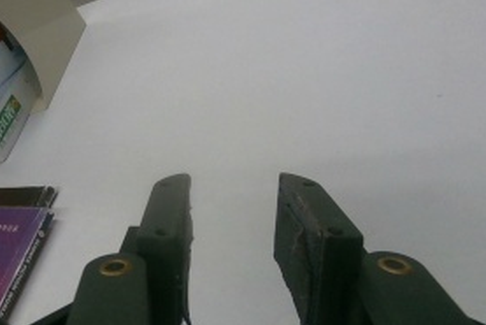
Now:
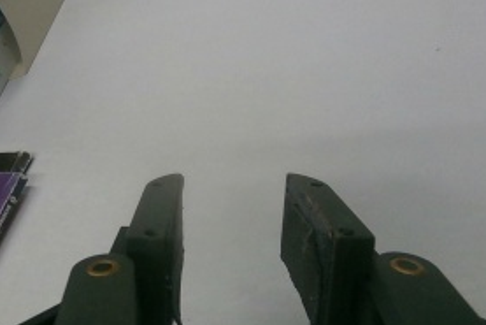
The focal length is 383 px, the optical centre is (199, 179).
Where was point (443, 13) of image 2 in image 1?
[443, 59]
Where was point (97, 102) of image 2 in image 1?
[117, 138]
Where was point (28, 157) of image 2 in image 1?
[53, 191]
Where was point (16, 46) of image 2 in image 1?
[37, 81]
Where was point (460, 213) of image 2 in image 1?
[467, 251]
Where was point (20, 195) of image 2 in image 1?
[47, 229]
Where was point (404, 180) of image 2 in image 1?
[414, 218]
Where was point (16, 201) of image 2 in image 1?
[44, 235]
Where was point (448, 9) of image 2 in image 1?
[448, 55]
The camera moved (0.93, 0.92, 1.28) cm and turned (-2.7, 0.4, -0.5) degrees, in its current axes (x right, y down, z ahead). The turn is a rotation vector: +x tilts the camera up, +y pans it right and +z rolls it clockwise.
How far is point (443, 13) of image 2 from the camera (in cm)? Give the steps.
Same point in image 1: (443, 59)
Lens distortion: small
Without the rotation = (443, 59) rotated by (2.7, -0.4, 0.5) degrees = (444, 42)
Shift in y = 42 − 13 = 29 px
Pixels from centre = 42 − 179 = -137 px
Depth = (focal length × move down − pixels from centre × move ahead) ÷ shift = (383 × 0.92 − (-137) × 1.28) ÷ 29 = (352.36 − (-175.36)) ÷ 29 = 527.72 ÷ 29 = 18.2 cm
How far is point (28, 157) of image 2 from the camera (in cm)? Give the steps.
Same point in image 1: (53, 191)
Lens distortion: small
Without the rotation = (53, 191) rotated by (2.7, -0.4, 0.5) degrees = (50, 172)
Shift in x = 50 − 28 = 22 px
Pixels from centre = 50 − 199 = -149 px
Depth = (focal length × move right − pixels from centre × move ahead) ÷ shift = (383 × 0.93 − (-149) × 1.28) ÷ 22 = (356.19 − (-190.72)) ÷ 22 = 546.91 ÷ 22 = 24.9 cm
